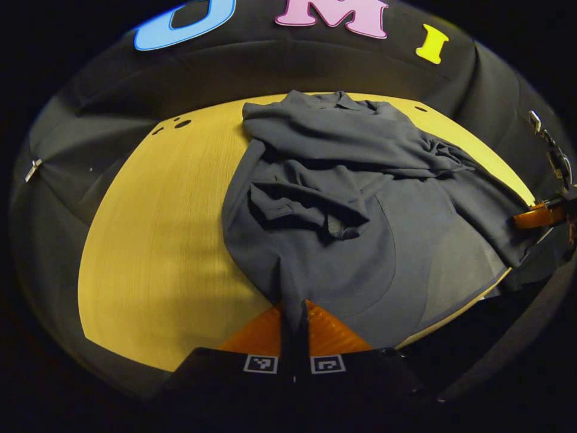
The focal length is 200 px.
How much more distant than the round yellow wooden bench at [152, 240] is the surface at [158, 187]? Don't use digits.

Seven centimetres.

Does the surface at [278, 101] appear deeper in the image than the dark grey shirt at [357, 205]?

Yes.

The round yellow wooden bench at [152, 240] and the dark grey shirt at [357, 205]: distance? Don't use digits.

Twenty-six centimetres.

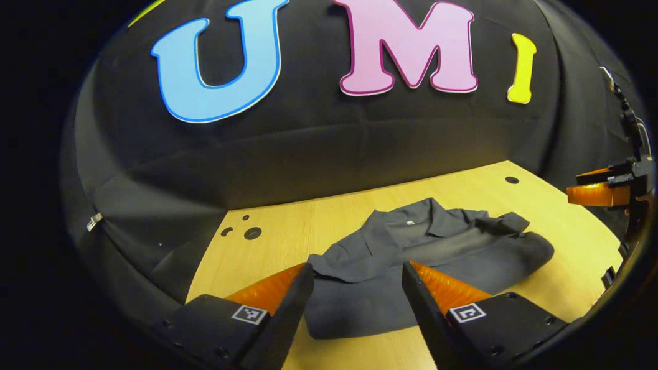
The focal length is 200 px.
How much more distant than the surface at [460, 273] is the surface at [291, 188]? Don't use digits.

Twenty-nine centimetres.

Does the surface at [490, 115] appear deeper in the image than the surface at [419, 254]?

Yes.

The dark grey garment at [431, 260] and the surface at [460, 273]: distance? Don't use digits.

Seven centimetres.

